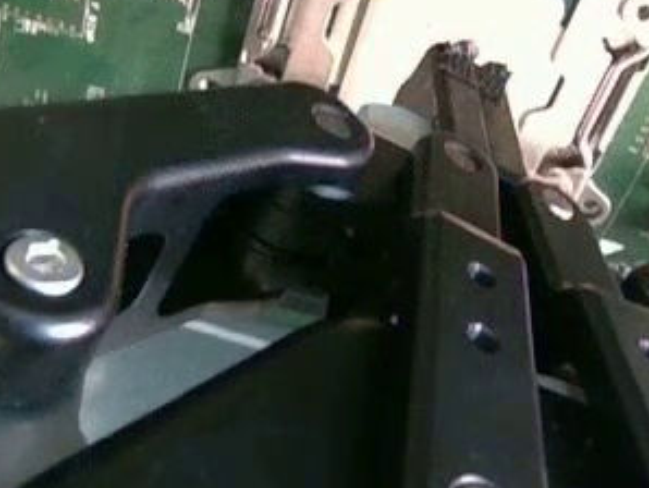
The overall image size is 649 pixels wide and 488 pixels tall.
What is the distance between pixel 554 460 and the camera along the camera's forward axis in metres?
0.084

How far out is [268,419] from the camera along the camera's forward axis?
75 mm

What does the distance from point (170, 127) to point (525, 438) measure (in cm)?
5.1

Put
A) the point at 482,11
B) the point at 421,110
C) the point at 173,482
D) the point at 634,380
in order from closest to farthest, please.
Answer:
the point at 173,482
the point at 634,380
the point at 421,110
the point at 482,11

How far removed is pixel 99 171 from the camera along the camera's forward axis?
0.284ft

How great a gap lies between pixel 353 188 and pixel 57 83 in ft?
0.382

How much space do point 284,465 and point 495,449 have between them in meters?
0.017

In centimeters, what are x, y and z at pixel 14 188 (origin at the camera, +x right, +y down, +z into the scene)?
(-2.8, -0.5, 8.0)

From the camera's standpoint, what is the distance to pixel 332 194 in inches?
4.33

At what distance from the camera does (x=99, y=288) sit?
75 mm

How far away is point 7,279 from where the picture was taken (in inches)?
2.80

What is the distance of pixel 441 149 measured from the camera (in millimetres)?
122

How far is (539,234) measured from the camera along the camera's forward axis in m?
0.117

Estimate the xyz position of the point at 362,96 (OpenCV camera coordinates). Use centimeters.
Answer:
(0.8, -3.2, 18.5)

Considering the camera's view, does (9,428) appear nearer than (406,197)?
Yes

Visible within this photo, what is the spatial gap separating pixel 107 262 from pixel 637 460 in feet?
0.168

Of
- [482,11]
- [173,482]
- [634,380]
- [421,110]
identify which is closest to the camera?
[173,482]

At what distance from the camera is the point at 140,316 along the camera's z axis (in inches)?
3.94

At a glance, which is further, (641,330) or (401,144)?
(401,144)

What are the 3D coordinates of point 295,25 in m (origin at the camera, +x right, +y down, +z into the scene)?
(-0.006, -0.046, 0.179)

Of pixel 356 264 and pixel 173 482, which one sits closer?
pixel 173 482

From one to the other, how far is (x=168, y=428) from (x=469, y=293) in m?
0.034

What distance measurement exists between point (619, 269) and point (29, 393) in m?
0.170
